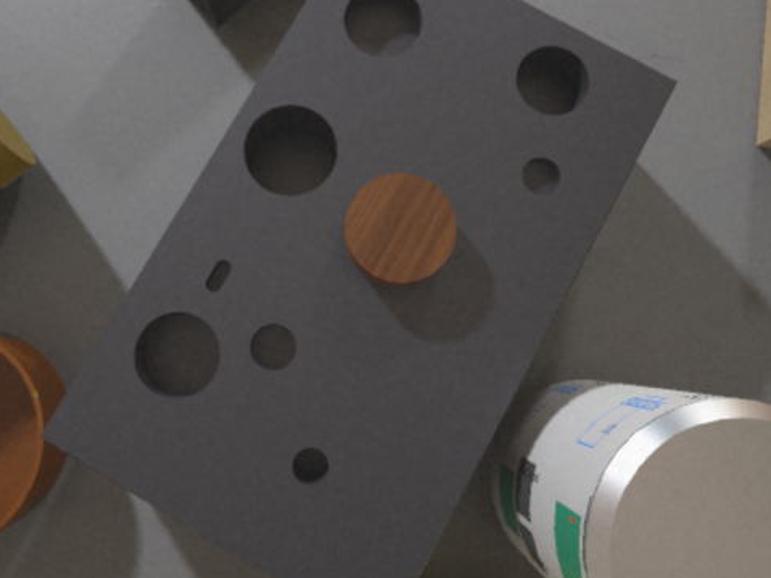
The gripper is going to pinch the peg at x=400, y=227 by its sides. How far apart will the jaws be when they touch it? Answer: 3 centimetres.
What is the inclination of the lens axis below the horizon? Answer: 84 degrees.
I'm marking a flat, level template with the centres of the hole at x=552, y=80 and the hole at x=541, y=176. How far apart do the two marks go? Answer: 3 centimetres.
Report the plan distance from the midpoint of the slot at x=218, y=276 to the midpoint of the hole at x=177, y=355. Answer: 3 centimetres.
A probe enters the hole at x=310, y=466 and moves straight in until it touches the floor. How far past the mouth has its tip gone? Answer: 2 centimetres.
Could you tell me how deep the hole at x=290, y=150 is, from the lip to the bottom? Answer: 3 centimetres.
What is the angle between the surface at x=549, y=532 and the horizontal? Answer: 90 degrees.
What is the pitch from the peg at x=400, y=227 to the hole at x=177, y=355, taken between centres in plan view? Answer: 8 centimetres.
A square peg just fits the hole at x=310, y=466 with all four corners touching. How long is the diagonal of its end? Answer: 1 centimetre.
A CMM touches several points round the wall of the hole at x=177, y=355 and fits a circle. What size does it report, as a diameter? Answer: 3 centimetres.
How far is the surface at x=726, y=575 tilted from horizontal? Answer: 0 degrees.
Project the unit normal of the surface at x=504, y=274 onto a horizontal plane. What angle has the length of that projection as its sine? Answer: 0 degrees.
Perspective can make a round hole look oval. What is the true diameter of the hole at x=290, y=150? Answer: 3 centimetres.
